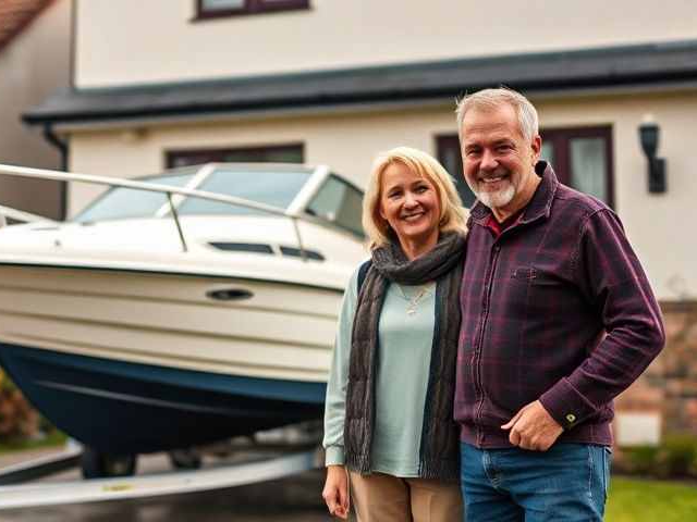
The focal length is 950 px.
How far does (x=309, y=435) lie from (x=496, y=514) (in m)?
6.27

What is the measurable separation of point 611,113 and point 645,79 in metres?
0.44

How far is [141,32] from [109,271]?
19.8 feet

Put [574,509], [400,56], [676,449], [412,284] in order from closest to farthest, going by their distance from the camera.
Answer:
[574,509], [412,284], [676,449], [400,56]

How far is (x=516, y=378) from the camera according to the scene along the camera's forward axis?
2.29 metres

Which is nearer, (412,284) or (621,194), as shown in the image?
(412,284)

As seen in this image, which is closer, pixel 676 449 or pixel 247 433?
pixel 247 433

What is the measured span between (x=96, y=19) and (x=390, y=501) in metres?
8.94

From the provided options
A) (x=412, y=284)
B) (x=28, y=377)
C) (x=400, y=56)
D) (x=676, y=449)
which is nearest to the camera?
(x=412, y=284)

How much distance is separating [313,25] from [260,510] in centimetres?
522

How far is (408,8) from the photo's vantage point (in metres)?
9.47

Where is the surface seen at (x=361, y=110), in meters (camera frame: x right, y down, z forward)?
(0.12, -1.43, 9.04)

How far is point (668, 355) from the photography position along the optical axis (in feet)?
26.6

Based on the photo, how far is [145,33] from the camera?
33.6ft

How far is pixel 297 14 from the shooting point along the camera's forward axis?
977cm

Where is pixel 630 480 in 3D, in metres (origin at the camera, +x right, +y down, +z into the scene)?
(2.24, 1.75, 7.65)

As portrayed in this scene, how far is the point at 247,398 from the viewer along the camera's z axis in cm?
558

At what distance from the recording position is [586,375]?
85.7 inches

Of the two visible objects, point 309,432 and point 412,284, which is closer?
point 412,284

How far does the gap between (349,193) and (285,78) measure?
320 cm

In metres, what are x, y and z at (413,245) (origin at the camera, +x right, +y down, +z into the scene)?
(0.19, -0.05, 2.74)

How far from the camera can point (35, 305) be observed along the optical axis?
16.5ft

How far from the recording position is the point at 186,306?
5.13 m
